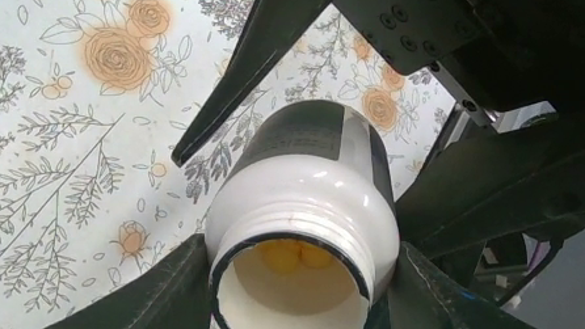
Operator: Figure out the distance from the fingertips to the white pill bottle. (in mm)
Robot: 43 millimeters
